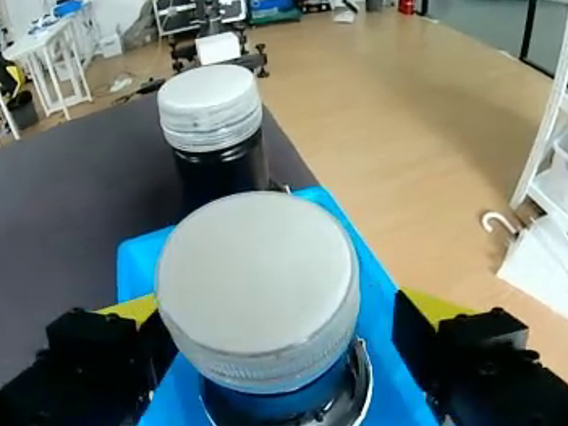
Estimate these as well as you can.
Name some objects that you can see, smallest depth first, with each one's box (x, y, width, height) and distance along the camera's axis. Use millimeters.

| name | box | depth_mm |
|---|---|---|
| black jar with white lid | [157, 65, 112, 146] | 119 |
| white table | [3, 16, 89, 104] | 2078 |

